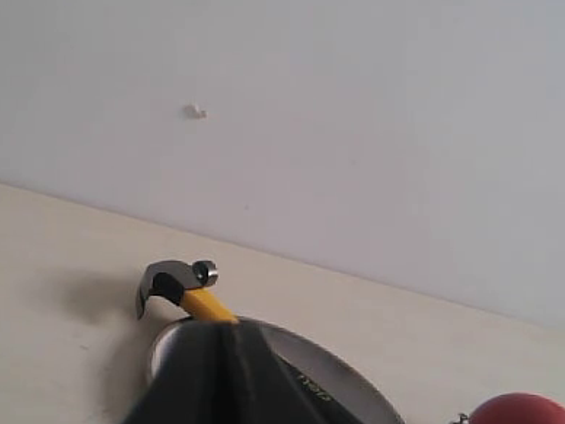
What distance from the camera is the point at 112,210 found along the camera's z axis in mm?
700

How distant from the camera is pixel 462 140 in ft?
2.48

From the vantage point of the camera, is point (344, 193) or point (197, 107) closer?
point (197, 107)

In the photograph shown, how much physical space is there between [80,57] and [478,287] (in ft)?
1.71

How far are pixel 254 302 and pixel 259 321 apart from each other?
53mm

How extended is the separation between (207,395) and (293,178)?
25.27 inches

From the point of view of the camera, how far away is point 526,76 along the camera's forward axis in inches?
28.93

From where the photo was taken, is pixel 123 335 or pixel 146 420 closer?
pixel 146 420

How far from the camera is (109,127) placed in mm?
658

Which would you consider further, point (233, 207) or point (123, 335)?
point (233, 207)

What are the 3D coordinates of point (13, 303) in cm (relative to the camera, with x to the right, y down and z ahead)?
(-19.3, 6.6, 50.4)

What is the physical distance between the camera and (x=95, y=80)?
24.86 inches

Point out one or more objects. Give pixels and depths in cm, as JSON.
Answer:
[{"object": "hammer", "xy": [192, 292], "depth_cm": 55.5}, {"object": "plate", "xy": [358, 395], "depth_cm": 56.9}]

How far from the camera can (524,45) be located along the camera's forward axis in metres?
0.72

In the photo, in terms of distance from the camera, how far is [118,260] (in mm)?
624

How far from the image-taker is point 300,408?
0.09 metres

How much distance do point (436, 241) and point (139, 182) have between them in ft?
1.10

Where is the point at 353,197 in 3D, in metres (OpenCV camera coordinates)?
(0.073, -0.015, 0.759)
